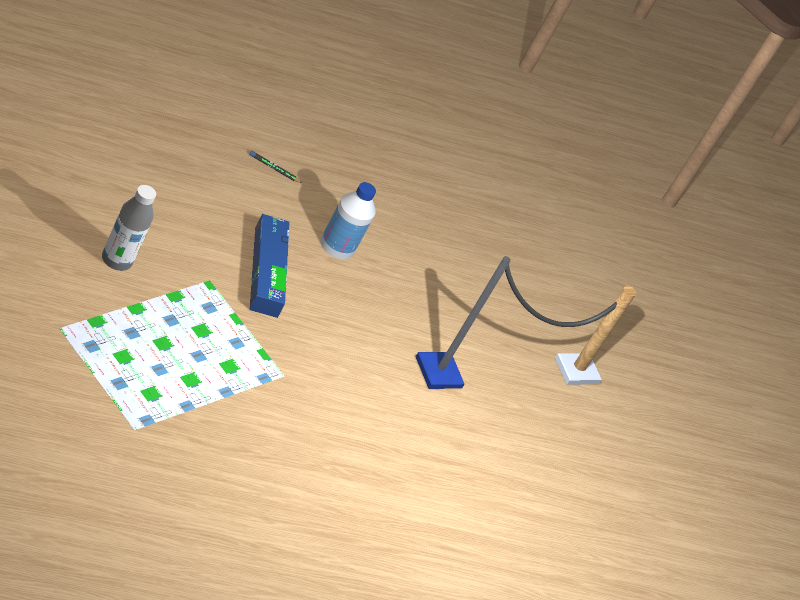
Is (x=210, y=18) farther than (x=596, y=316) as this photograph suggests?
Yes

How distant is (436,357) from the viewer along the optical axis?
3.951m

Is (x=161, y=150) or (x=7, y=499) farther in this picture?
(x=161, y=150)

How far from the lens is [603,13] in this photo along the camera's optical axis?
15.784 feet

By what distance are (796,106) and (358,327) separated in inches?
46.30

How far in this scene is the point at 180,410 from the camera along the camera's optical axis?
368.3cm

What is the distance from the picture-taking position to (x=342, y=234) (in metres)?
4.005

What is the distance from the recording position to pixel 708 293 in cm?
435.1

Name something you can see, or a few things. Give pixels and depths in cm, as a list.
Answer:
- bottle [130, 230]: 376.8 cm

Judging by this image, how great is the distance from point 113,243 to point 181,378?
24.7 centimetres

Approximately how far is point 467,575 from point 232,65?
42.91 inches

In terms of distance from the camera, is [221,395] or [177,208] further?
[177,208]

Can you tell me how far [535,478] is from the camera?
387.4 cm

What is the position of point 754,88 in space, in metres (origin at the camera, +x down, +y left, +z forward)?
(-0.419, -0.703, 4.836)

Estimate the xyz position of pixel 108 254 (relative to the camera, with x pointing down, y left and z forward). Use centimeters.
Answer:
(-7.1, 45.6, 381.7)

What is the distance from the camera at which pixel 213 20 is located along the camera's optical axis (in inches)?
170.65

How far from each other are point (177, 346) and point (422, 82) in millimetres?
907

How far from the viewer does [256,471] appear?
3659 mm
